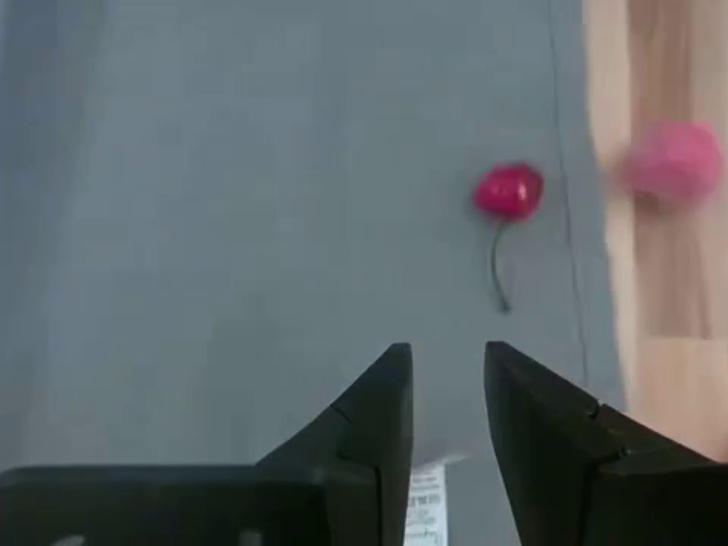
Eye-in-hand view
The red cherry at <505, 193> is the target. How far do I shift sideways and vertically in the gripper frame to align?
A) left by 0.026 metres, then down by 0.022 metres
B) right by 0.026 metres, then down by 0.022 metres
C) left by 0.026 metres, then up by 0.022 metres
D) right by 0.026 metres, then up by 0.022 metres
D) right by 0.026 metres, then up by 0.022 metres
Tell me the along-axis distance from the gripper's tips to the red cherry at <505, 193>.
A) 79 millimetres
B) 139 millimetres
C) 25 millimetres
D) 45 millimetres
A) 79 millimetres
